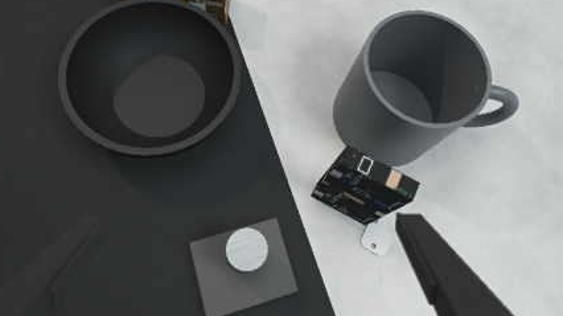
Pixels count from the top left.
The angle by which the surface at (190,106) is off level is 0 degrees.
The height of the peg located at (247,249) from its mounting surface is 0.034 meters.
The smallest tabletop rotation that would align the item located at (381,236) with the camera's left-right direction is 62 degrees.
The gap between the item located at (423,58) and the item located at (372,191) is 0.034 meters.
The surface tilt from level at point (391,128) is 90 degrees.
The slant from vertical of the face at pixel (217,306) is 90 degrees.
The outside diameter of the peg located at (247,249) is 0.026 meters.
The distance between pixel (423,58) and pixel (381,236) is 0.138 meters.
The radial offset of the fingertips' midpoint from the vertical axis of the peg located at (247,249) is 0.010 meters.
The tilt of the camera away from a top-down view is 18 degrees.
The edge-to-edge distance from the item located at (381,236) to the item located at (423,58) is 0.024 meters.
